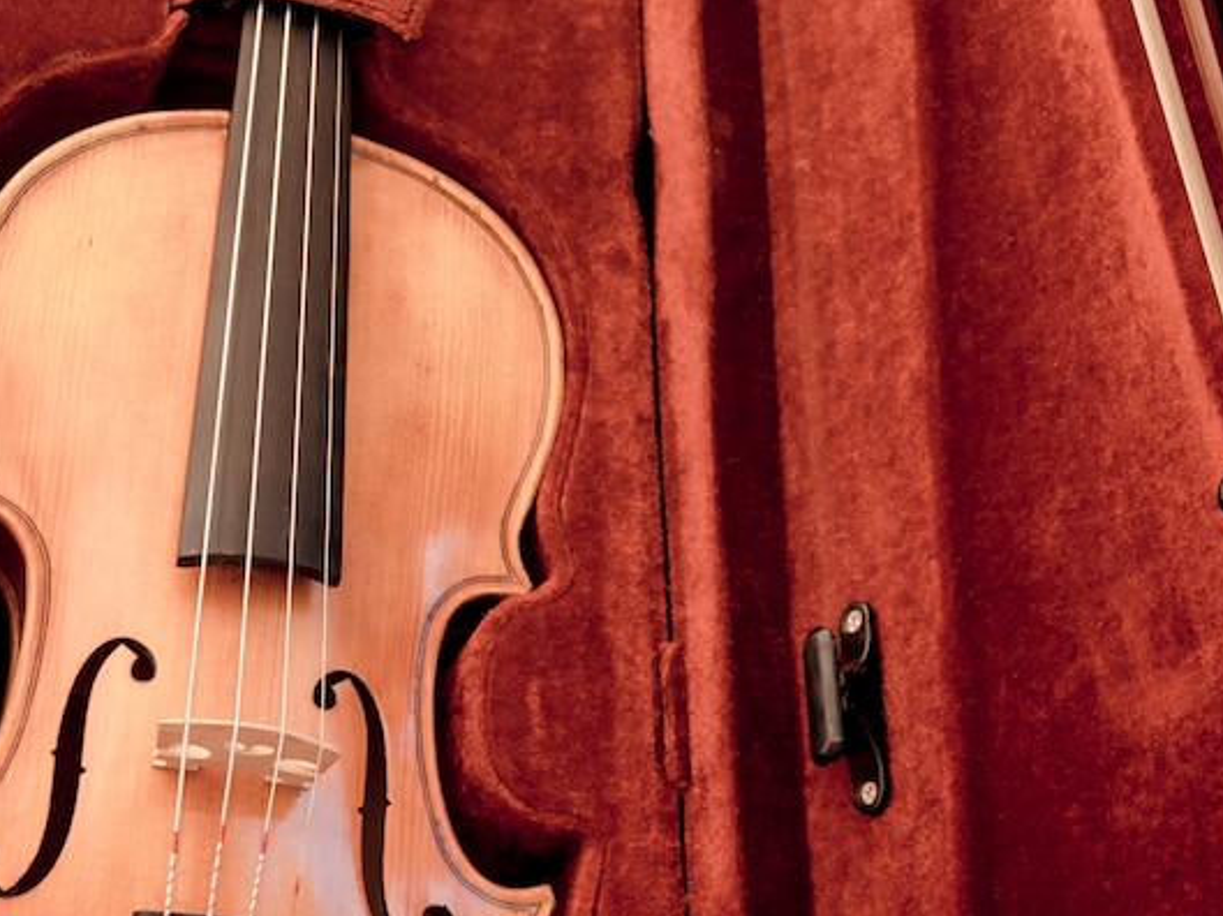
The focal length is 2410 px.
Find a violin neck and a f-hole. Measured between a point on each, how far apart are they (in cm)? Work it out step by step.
Violin neck: at (276, 308), depth: about 65.4 cm
F-hole: at (375, 826), depth: about 60.7 cm
Gap in the image plane: about 14.1 cm
Depth gap = 65.4 - 60.7 = 4.7 cm
Total distance = sqrt(gap in the image plane^2 + depth gap^2) = sqrt(14.1^2 + 4.7^2) = 14.9 cm
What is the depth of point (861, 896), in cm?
65.6
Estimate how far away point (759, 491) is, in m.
0.703
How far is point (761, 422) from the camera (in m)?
0.713
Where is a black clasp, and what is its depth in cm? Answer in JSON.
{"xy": [849, 704], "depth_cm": 65.8}
